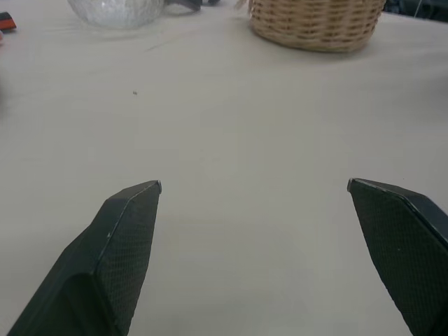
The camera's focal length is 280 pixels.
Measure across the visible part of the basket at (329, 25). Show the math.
True span ≈ 18.0 cm
Edge pixels: (251, 25), (374, 25)
Span in pixels = 374 - 251 = 123 px
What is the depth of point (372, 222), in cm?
8.8
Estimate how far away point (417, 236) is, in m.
0.066
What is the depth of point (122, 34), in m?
0.412
